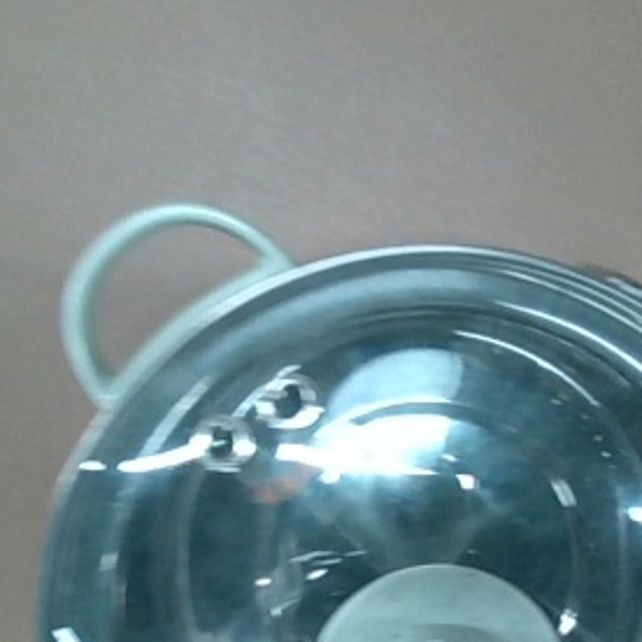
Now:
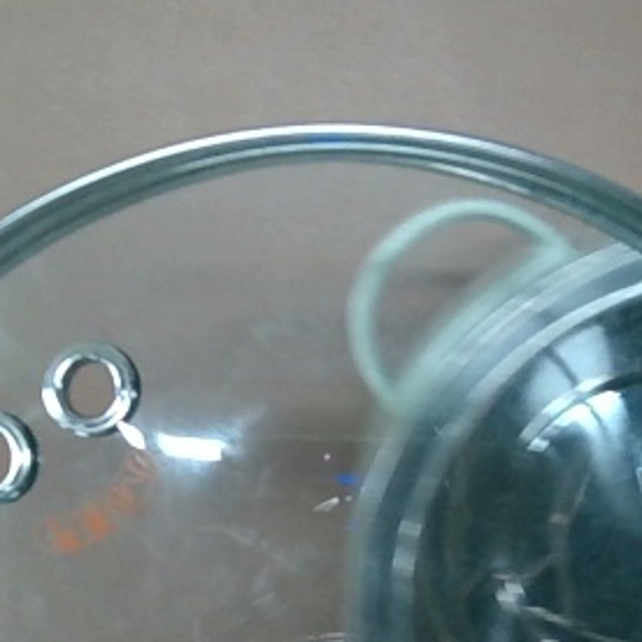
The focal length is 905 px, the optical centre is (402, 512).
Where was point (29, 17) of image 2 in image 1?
out of view
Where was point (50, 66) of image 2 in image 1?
out of view
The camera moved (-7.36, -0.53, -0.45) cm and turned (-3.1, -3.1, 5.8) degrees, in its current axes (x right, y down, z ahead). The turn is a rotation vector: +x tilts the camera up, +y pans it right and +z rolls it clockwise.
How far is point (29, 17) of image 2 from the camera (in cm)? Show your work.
In image 1: out of view, so can't triangulate
Depth ≈ 35.6 cm
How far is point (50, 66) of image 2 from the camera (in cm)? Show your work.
In image 1: out of view, so can't triangulate
Depth ≈ 36.1 cm
